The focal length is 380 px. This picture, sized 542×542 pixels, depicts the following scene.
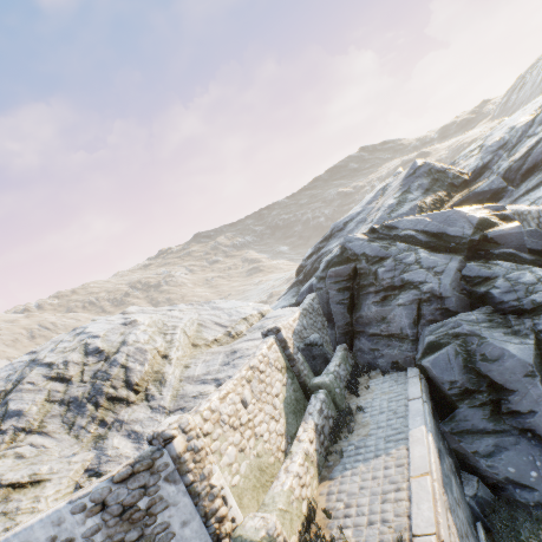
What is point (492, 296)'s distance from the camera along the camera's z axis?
1142 cm

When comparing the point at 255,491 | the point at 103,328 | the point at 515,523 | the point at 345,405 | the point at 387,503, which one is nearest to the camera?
the point at 387,503

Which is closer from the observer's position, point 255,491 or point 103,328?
point 255,491

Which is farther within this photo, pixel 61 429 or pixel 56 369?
pixel 56 369

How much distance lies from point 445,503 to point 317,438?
3.09m

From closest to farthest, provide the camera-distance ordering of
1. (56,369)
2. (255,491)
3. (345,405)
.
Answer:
1. (255,491)
2. (345,405)
3. (56,369)

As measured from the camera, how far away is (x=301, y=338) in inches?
543

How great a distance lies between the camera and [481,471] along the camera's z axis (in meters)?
10.3

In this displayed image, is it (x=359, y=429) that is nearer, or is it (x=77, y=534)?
(x=77, y=534)

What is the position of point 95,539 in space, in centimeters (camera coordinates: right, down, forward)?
(-293, 447, 584)

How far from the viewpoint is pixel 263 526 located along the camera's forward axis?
19.8 ft

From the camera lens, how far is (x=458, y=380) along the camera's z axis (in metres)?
10.6

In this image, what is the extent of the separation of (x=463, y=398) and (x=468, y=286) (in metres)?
3.45

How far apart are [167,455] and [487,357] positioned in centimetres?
872

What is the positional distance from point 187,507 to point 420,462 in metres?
4.66

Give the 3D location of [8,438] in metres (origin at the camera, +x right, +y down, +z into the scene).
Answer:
(-8.50, 5.47, 11.41)

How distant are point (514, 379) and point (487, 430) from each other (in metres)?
1.52

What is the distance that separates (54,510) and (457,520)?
7.64 m

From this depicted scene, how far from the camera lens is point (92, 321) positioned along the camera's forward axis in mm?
21392

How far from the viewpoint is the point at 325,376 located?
38.4 ft

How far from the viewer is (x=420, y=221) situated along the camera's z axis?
14.4 metres

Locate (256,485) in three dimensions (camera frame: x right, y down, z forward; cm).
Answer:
(-32, 464, 784)

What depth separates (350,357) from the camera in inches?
591
